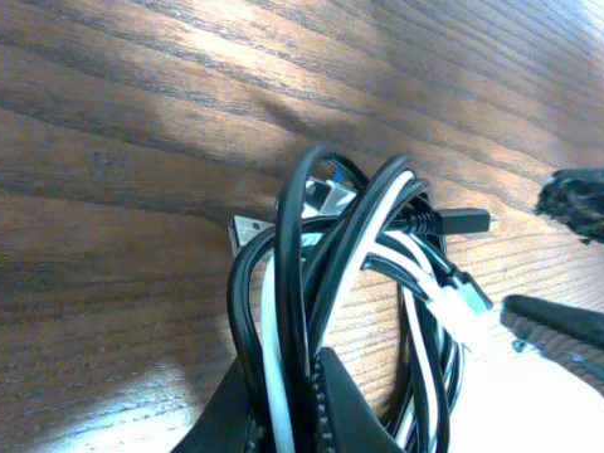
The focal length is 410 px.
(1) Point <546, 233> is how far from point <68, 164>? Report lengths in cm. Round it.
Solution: 24
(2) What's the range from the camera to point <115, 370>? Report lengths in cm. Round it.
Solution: 9
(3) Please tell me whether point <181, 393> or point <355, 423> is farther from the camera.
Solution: point <181, 393>
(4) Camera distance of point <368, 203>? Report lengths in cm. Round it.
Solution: 9
